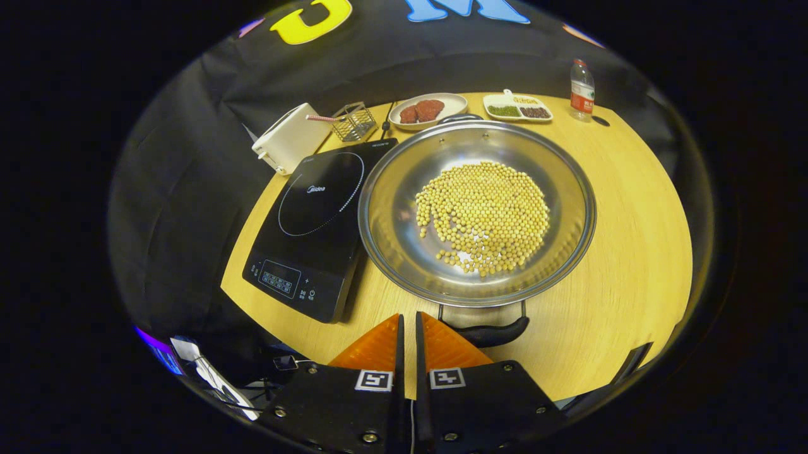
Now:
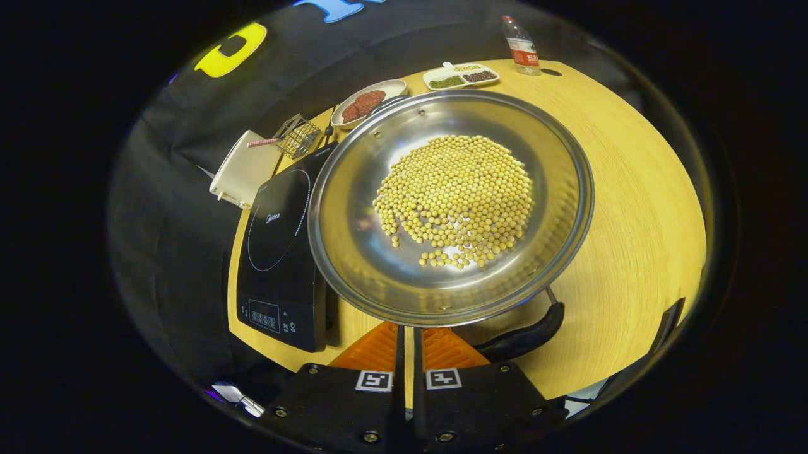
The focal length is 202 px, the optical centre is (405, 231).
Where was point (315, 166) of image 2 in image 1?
[370, 153]
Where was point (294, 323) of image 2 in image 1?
[315, 292]
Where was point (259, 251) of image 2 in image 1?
[291, 216]
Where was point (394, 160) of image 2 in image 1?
[447, 167]
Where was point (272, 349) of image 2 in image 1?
[267, 313]
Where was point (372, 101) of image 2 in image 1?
[431, 109]
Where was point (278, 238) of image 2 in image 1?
[319, 209]
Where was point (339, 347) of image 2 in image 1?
[349, 326]
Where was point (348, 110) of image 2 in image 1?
[406, 111]
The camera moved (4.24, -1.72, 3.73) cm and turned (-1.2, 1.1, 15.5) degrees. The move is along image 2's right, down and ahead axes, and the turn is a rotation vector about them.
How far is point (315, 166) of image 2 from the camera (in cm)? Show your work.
Match in image 1: (370, 153)
Lens distortion: too large to triangulate
Depth ≈ 28.8 cm
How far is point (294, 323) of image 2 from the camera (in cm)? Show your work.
Match in image 1: (315, 292)
Lens distortion: too large to triangulate
Depth ≈ 20.4 cm
